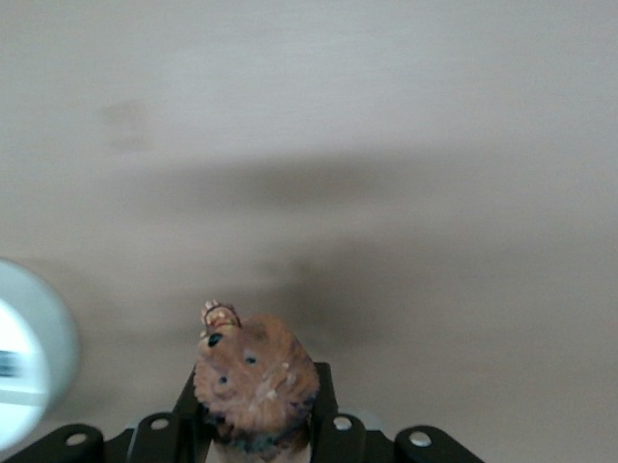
[request] Figure out whether pixel <417, 57> or the lion statue located at <256, 382> is nearer the camera.
A: pixel <417, 57>
B: the lion statue located at <256, 382>
[reply] B: the lion statue located at <256, 382>
[request] dist pixel <331, 252> to the lion statue located at <256, 382>?
A: 0.160 m
B: 0.080 m
C: 0.020 m
D: 0.040 m
[reply] A: 0.160 m
[request] Find the distance between pixel <449, 390> and the camera.
A: 0.302 m
B: 0.580 m
C: 0.082 m
D: 0.158 m
[reply] A: 0.302 m
[request] What depth would a depth sensor at the camera report for pixel <129, 126>?
A: 0.391 m
B: 0.168 m
C: 0.257 m
D: 0.596 m
[reply] C: 0.257 m
[request] Determine the distance from pixel <449, 390> to pixel <129, 126>.
A: 0.133 m
B: 0.263 m
[reply] B: 0.263 m
[request] i need the depth for pixel <470, 283>
A: 0.574 m
B: 2.355 m
C: 0.284 m
D: 1.163 m
[reply] C: 0.284 m
